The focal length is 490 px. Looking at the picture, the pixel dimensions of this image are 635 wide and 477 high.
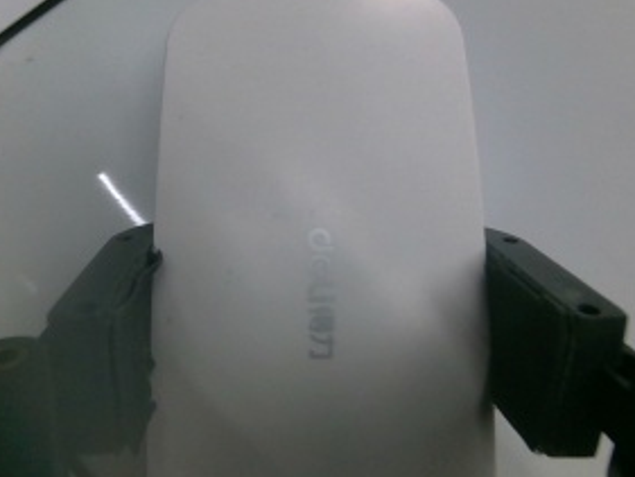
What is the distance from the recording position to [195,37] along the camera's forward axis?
92 mm

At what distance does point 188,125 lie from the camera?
8.8 cm

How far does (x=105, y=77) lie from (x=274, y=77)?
0.172 feet

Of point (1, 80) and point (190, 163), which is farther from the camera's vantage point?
point (1, 80)

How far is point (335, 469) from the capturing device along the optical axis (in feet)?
0.27

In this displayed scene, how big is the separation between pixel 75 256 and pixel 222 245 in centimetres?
4.8

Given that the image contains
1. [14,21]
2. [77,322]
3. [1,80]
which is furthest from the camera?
[14,21]

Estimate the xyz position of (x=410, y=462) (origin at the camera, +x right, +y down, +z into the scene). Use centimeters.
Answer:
(1.5, 3.6, 8.1)

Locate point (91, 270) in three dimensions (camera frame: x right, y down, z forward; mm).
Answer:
(-36, 5, 76)

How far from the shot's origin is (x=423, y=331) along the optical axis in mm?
85

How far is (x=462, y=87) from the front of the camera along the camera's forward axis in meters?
0.10

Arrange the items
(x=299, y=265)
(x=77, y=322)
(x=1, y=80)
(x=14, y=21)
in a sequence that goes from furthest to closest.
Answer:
(x=14, y=21), (x=1, y=80), (x=299, y=265), (x=77, y=322)

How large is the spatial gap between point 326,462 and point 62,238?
0.252 ft

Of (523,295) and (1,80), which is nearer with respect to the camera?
(523,295)

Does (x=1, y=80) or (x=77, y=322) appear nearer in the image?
(x=77, y=322)

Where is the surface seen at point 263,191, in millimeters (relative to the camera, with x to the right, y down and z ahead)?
(-10, -8, 87)

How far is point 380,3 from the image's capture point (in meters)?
0.10

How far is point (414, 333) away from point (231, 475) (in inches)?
1.52

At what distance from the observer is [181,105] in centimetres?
8.9

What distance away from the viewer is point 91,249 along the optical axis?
11.0cm

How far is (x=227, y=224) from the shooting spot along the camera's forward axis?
0.08 meters

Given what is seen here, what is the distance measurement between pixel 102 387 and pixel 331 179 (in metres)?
0.05

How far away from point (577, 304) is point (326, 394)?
0.04 meters
